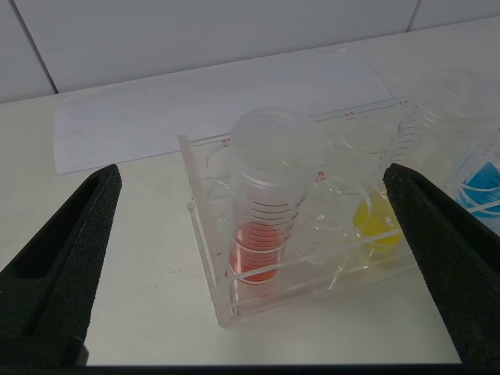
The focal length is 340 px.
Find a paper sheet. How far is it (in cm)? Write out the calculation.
Pixel: (121, 123)
Edges: (54, 136), (371, 71)
Apparent span = sqrt((371 - 54)**2 + (136 - 71)**2) = 324 px
Physical span ~ 30.5 cm
Depth = focal length * physical span / apparent span = 340 * 30.5 / 324 = 32.0 cm
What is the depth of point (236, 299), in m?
0.20
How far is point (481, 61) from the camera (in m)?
0.35
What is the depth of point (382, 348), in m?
0.18
